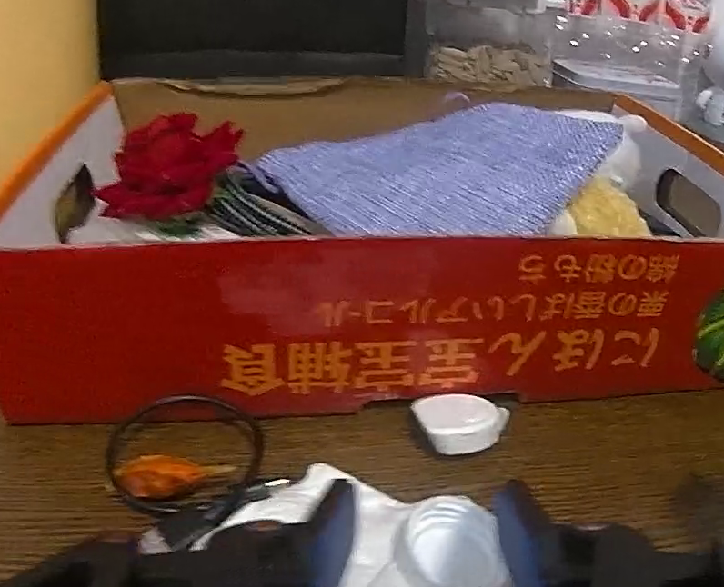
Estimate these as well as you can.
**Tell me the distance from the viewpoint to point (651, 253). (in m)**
Roughly 0.211 meters.

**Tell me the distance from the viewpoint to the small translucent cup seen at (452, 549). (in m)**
Roughly 0.159 meters.

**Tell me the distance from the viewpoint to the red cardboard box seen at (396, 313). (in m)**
Roughly 0.212 meters.

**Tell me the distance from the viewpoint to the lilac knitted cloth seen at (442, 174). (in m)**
Roughly 0.257 meters.

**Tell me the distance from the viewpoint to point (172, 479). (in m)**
Roughly 0.190 meters.

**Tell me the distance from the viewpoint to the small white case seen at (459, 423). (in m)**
Roughly 0.212 meters.

